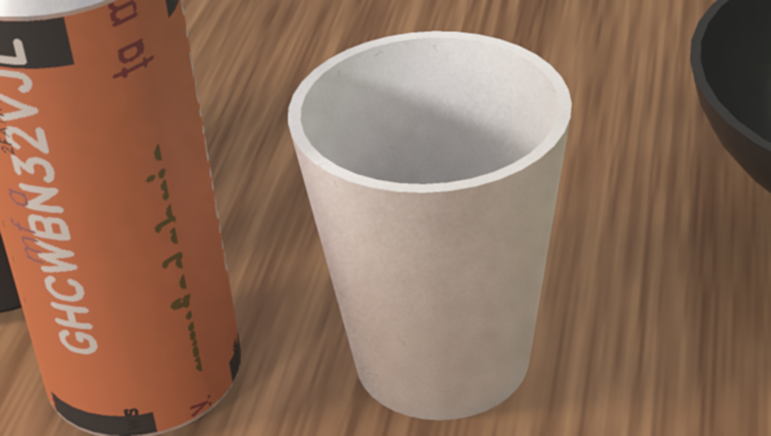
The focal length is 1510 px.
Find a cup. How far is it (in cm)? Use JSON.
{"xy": [435, 246], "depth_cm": 34.5}
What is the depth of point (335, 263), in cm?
36.8
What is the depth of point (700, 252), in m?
0.44
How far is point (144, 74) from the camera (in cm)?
32.9
